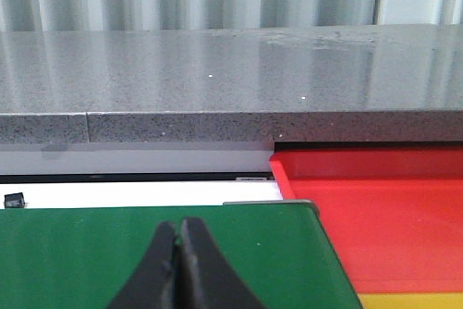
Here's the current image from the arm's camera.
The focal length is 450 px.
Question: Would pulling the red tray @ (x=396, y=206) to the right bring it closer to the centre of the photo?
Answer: No.

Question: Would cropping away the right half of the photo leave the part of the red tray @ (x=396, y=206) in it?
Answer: No.

